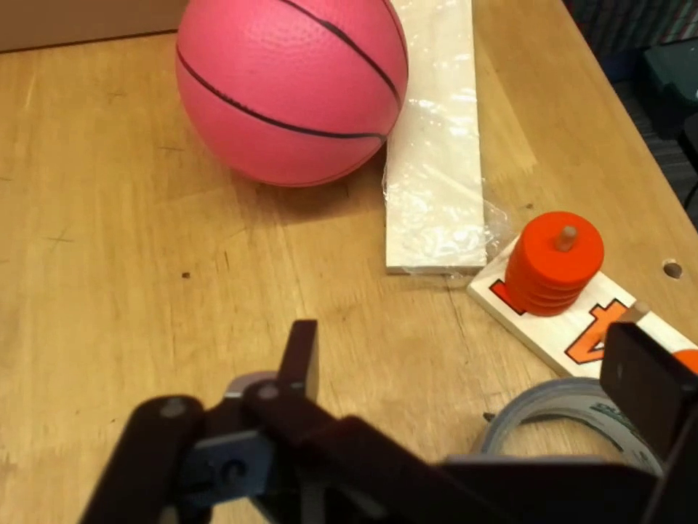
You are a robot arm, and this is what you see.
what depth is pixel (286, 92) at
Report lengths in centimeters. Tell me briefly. Along the camera's viewing axis, pixel (286, 92) is 23.4 cm out.
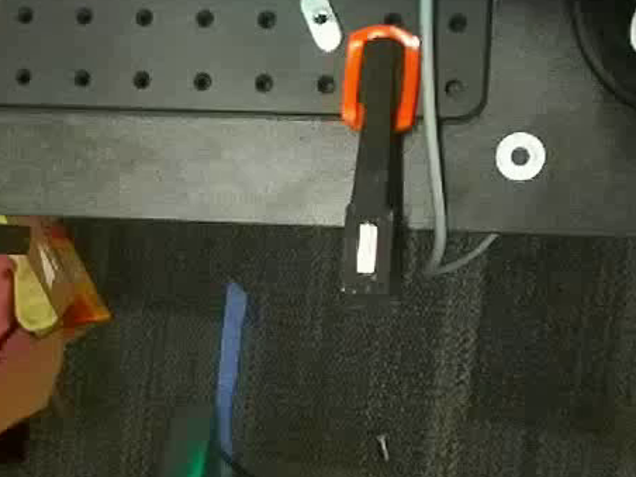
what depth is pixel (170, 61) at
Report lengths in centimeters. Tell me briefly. Along the camera's viewing axis, pixel (170, 61) is 43.1 cm out.
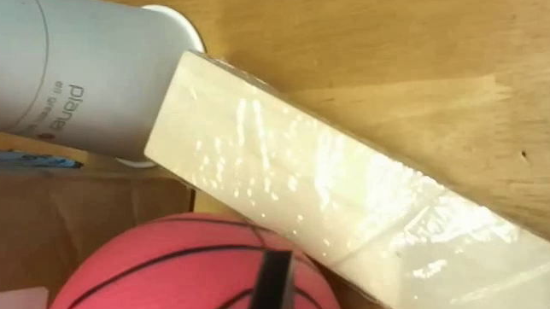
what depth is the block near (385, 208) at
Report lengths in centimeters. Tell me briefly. Along the camera's viewing axis, the block near (385, 208) is 23.9 cm out.
